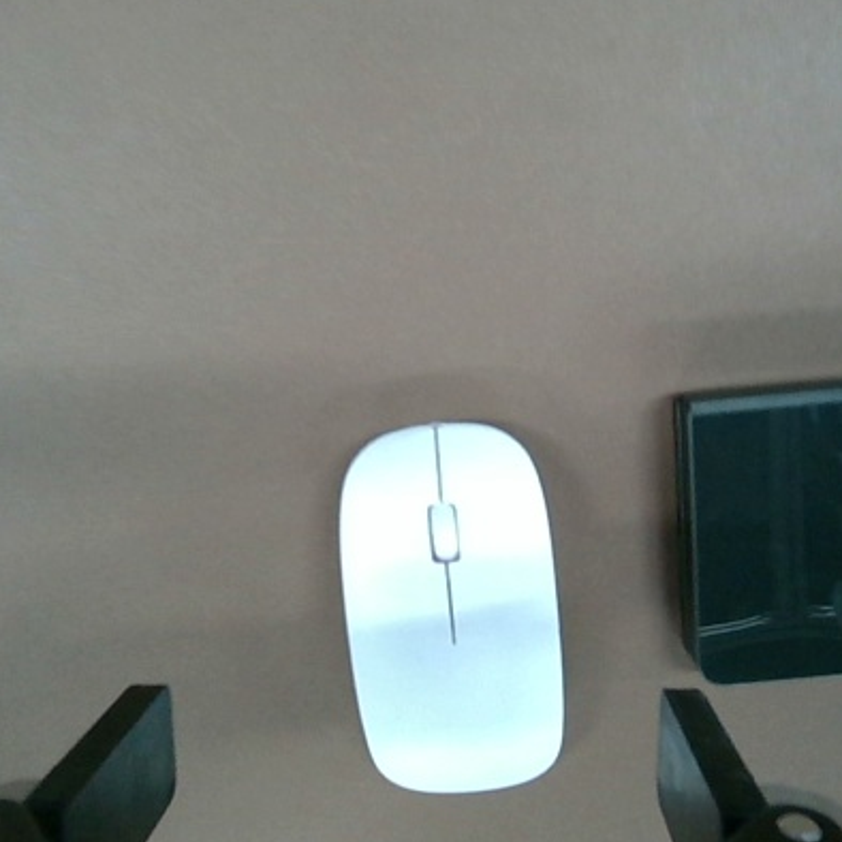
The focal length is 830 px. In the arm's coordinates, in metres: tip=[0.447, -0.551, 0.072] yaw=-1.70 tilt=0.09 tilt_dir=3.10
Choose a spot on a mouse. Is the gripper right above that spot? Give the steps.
Mouse: at (447, 607)
Going straight down, the gripper lands at: (428, 619)
Offset right in the image ≈ 0.006 m
Offset up in the image ≈ 0.004 m
Image right, in the arm's axes = (cos(yaw), sin(yaw)) = (cos(-1.70), sin(-1.70)) = (-0.129, -0.992)
Image up, in the arm's axes = (-sin(yaw), cos(yaw)) = (0.992, -0.129)
Move = offset right × image right + offset up × image up = 0.006 × (-0.129, -0.992) + 0.004 × (0.992, -0.129) = (0.003, -0.006) m
Target = tip + move = (0.447, -0.551) + (0.003, -0.006) = (0.450, -0.557) m
Distance to move = √(0.003² + (-0.006)²) = 0.007 m
Lined up (within 0.02 m)? 0.007 < 0.02, so yes
